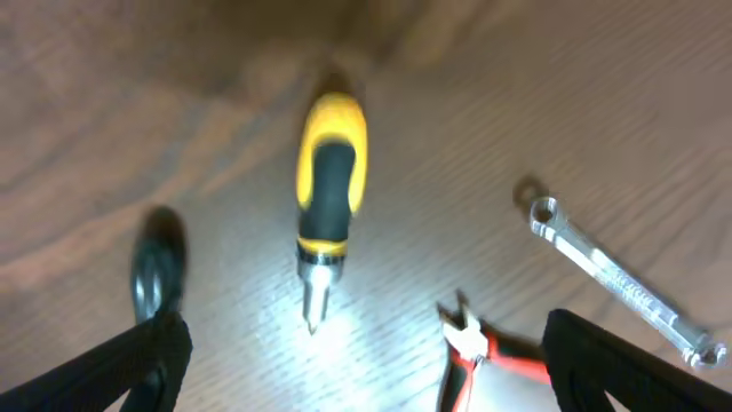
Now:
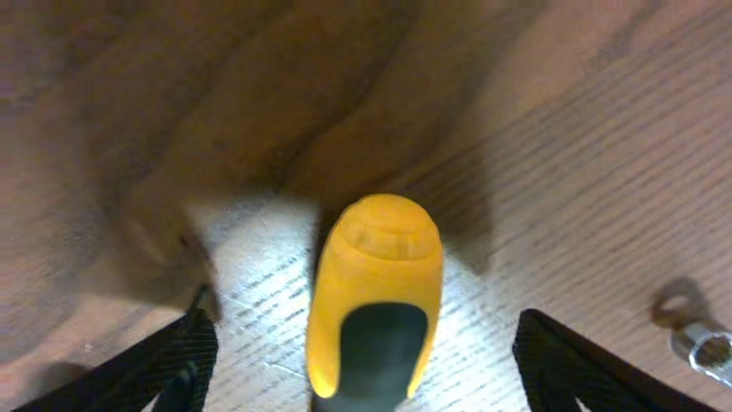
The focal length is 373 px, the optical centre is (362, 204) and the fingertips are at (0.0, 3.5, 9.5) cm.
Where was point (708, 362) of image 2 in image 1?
[541, 221]
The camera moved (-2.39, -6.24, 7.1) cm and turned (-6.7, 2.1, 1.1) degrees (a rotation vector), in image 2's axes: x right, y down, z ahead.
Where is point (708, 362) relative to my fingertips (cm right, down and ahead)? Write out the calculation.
Match in image 1: (541, 221)
Lens distortion: small
With the camera's turn undone = (541, 221) rotated by (6.7, -2.1, -1.1) degrees = (525, 174)
Parallax in y = 174 − 362 = -188 px
Pixels from centre = 174 − 204 = -30 px
Depth = (focal length × move down − pixels from centre × move ahead) / parallax = (373 × (-6.24) − (-30) × 7.1) / (-188) = (-2327.52 − (-213)) / (-188) = -2114.52 / (-188) = 11.2 cm
Right of the camera = (x − centre x) × depth / focal length = (708 − 362) × 11.2 / 373 = 10.4 cm
Down from the camera = (y − centre y) × depth / focal length = (362 − 204) × 11.2 / 373 = 4.7 cm
Offset = (right, down, depth) − fingertips = (10.4, 4.7, 11.2) − (0.0, 3.5, 9.5) = (10.4, 1.2, 1.7) cm
Between the fingers? no
